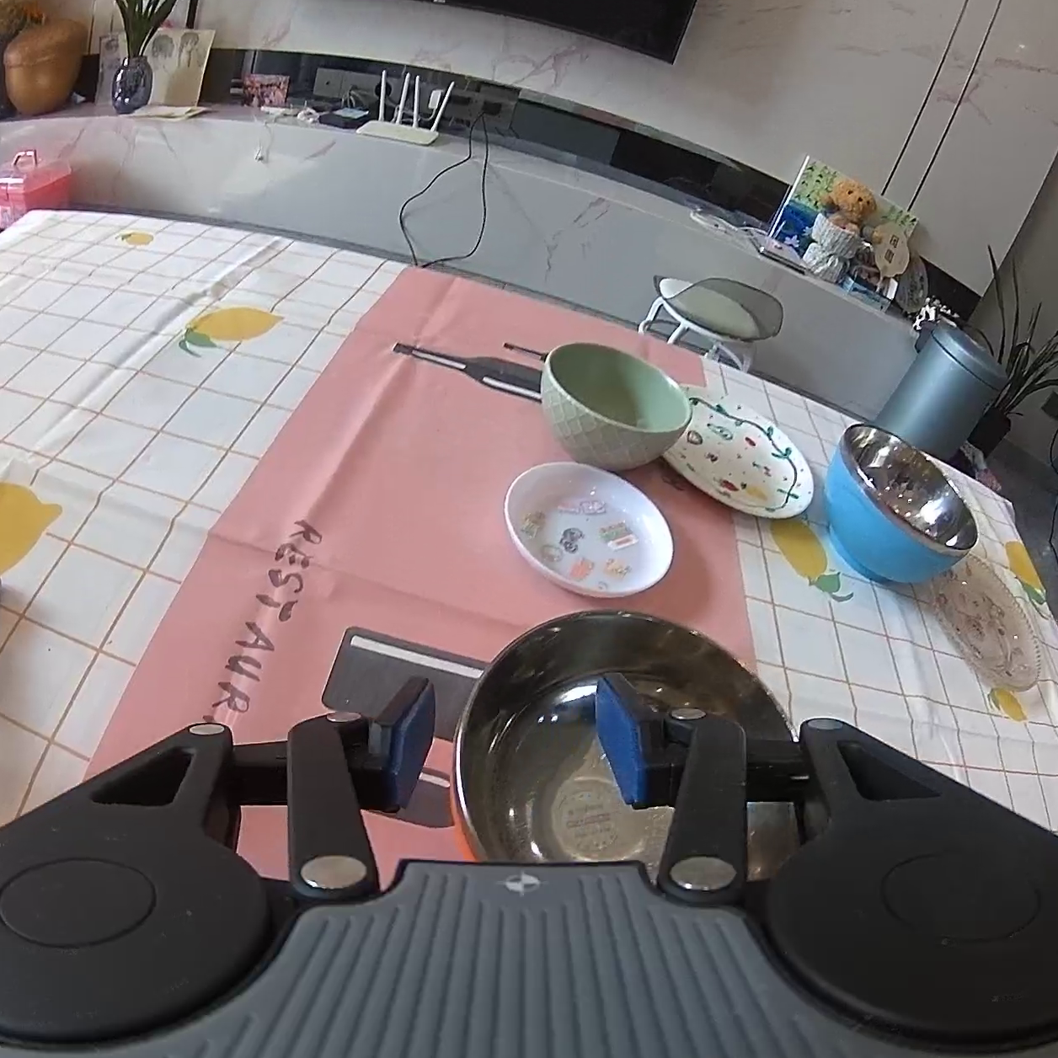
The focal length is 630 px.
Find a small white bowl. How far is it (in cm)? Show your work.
Pixel: (585, 526)
Opposite edges: (508, 490), (666, 569)
Apparent size = √((666 − 508)² + (569 − 490)²) = 177 px
True size ≈ 9.5 cm
Distance from the camera = focal length × true size / apparent size = 630 × 9.5 / 177 = 33.8 cm
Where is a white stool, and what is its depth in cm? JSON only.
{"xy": [729, 313], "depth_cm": 116.7}
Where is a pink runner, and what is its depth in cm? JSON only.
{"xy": [398, 458], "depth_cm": 35.1}
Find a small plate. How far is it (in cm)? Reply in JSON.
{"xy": [734, 454], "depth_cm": 43.9}
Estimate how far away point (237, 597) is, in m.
0.261
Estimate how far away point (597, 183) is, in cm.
137.3
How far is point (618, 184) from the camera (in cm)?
142.2
